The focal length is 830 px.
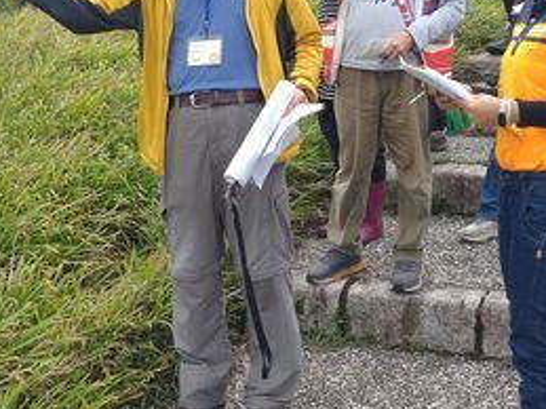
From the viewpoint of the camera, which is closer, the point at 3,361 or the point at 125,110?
the point at 3,361

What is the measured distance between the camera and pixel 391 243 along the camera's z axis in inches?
189

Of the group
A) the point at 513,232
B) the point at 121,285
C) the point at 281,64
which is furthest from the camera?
the point at 121,285

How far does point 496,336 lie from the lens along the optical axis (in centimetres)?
386

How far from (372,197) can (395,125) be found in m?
0.79

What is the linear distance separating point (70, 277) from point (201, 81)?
4.63ft

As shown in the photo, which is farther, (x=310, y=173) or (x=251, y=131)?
(x=310, y=173)

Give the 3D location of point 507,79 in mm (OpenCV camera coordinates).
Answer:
(762, -406, 2615)

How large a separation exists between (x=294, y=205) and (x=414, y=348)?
1431 mm

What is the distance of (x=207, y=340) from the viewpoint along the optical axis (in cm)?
357

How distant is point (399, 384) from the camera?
3778 mm

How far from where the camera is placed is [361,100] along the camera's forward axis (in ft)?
13.3

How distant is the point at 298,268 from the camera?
4.54 meters

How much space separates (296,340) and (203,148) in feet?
2.91

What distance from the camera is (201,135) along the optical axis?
3.30 metres

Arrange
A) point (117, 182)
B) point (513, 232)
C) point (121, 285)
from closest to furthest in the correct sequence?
point (513, 232)
point (121, 285)
point (117, 182)

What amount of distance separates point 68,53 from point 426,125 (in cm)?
391

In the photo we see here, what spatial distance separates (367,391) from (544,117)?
1751 mm

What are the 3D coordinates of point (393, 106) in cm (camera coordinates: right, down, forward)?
(60, -49, 406)

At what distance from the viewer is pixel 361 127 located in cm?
408

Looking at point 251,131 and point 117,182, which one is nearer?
point 251,131

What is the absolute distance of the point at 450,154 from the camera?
5579 millimetres

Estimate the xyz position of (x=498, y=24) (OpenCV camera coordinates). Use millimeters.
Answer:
(2109, -1683, 7476)
